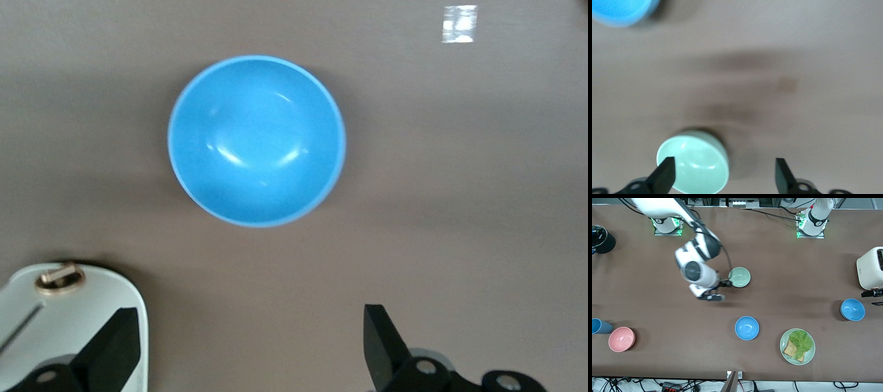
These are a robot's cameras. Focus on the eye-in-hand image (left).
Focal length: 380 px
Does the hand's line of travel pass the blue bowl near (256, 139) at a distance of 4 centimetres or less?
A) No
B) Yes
A
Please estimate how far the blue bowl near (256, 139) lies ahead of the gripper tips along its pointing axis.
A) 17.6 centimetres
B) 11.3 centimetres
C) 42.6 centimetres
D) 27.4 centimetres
A
